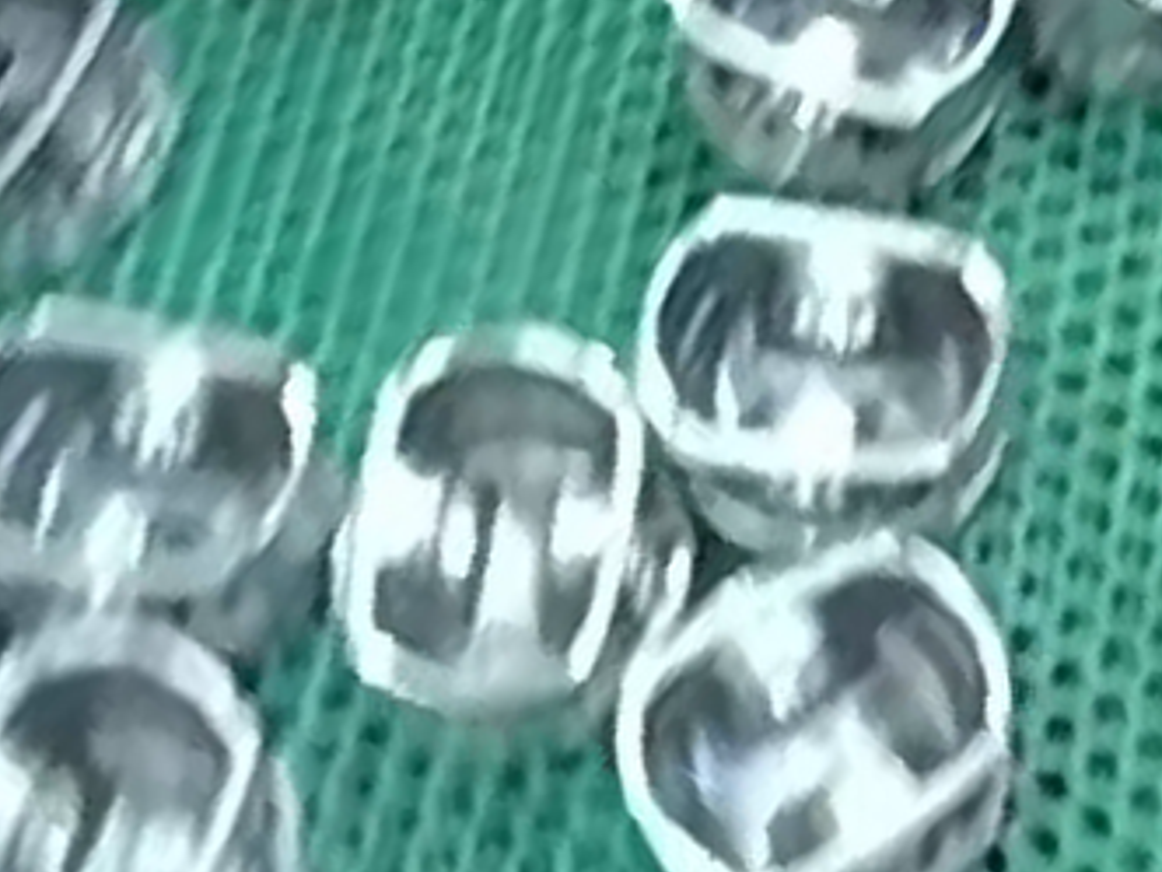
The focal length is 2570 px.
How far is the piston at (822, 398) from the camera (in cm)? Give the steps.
Opposite edges: (633, 374), (1007, 374)
True size ≈ 8.0 cm
Apparent size = 1007 - 633 = 374 px
Depth = focal length × true size / apparent size = 2570 × 8.0 / 374 = 55.0 cm
